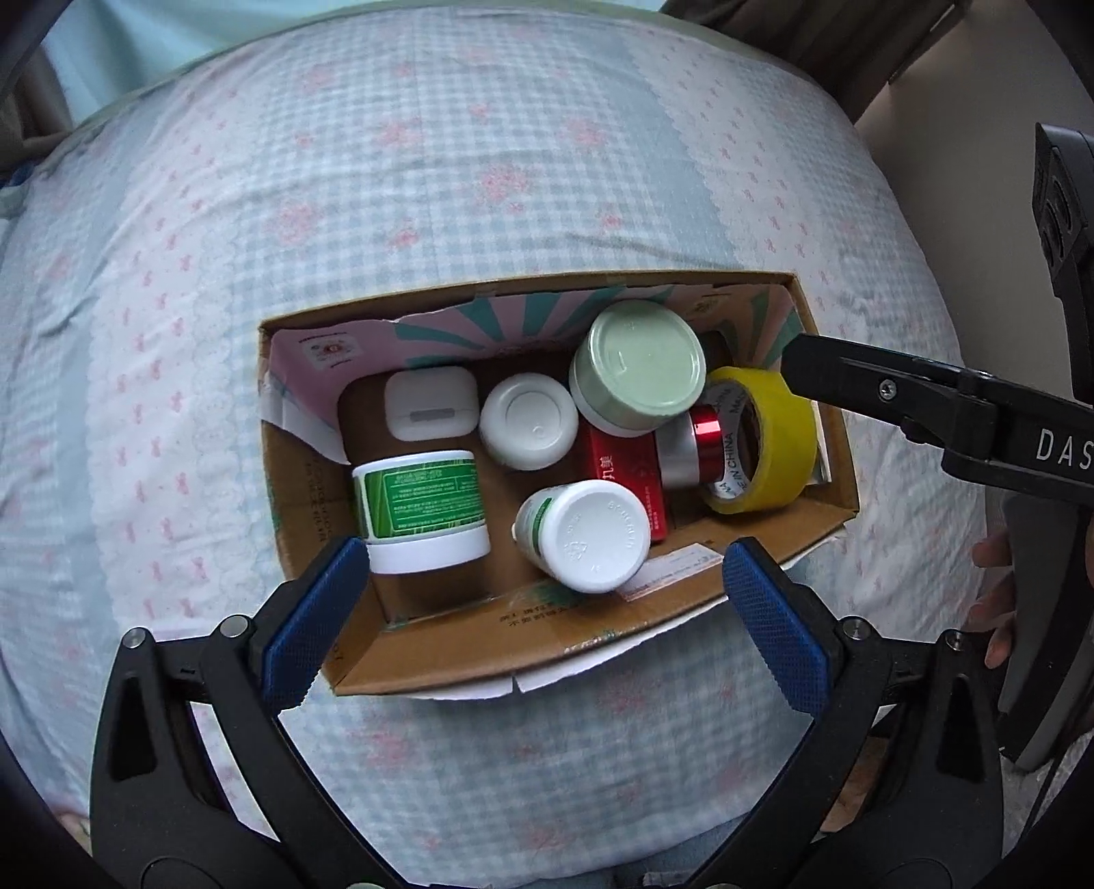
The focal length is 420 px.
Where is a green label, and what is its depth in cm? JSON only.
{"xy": [427, 498], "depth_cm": 18.9}
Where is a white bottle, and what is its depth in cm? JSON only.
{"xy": [586, 532], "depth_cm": 16.9}
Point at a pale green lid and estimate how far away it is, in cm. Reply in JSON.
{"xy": [640, 365], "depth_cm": 21.2}
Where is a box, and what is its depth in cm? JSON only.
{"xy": [484, 619], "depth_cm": 20.5}
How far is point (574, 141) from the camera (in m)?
0.32
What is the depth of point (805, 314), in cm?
23.1
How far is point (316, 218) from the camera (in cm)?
26.3
